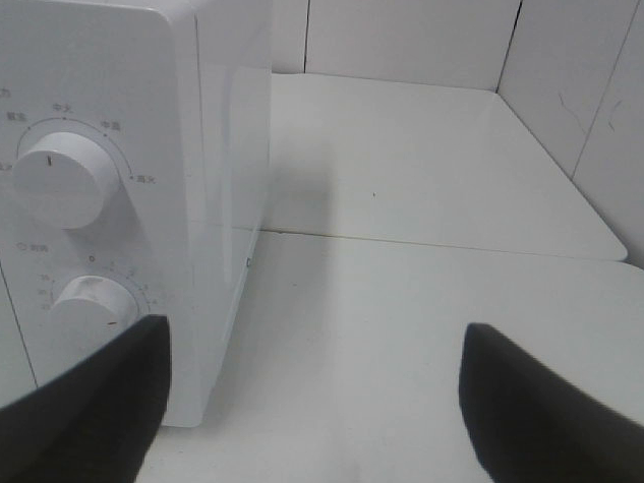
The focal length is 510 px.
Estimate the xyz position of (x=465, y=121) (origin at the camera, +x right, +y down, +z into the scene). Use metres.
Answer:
(0.243, -0.203, 0.857)

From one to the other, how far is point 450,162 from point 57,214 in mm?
585

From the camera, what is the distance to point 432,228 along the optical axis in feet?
1.833

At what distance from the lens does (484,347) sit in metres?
0.106

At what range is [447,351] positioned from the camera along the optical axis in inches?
15.89

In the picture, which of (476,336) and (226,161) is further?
(226,161)

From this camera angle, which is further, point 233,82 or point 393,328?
point 393,328

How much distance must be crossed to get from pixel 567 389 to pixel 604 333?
15.87 inches

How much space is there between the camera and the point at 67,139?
0.206 m

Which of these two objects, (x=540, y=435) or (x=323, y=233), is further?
(x=323, y=233)

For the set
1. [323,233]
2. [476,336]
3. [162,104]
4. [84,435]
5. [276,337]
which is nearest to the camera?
[84,435]

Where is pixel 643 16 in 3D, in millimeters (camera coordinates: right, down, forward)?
(361, -253, 567)

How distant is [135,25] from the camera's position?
18.7 centimetres

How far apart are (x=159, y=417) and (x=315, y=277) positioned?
35.9 centimetres

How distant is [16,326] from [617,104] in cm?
63.9

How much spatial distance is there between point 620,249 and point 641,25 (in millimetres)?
255

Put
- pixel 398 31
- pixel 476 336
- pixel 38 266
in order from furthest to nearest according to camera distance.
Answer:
pixel 398 31, pixel 38 266, pixel 476 336

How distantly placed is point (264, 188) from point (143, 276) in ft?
0.887

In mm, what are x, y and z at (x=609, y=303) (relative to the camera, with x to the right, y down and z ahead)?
(264, 57, 474)

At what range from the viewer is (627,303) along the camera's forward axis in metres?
0.476

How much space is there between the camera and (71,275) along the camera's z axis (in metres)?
0.250

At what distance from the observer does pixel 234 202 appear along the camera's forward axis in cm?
34.3

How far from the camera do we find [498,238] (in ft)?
1.810
